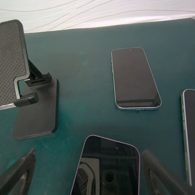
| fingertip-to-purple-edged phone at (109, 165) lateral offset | right 3 cm |
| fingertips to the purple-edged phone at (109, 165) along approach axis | 2 cm |
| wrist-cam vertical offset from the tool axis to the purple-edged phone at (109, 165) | down 5 cm |
